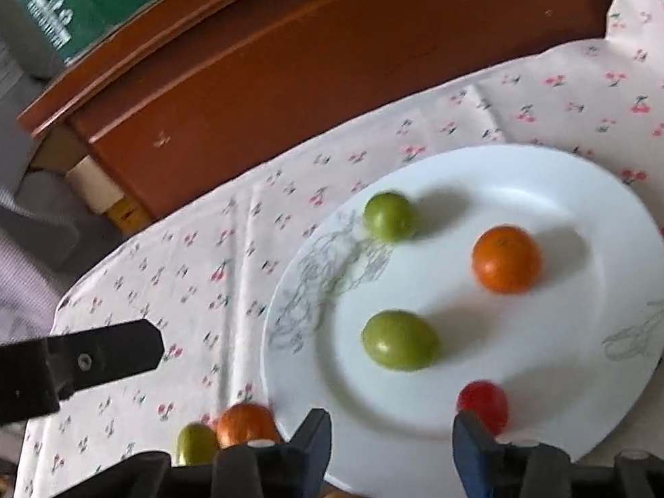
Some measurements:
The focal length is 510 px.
If the image is cropped to the columns between its left edge and the green fruit at (400,341)'s center, is the orange at (505,253)'s center inside the crop? No
If someone who confuses left with right were asked to point at the object on the left here, which would they point at, the orange at (505,253) or the green fruit at (400,341)? The orange
Pushing it away from the image centre, which direction does the white plate at (572,350) go: left or right? Right
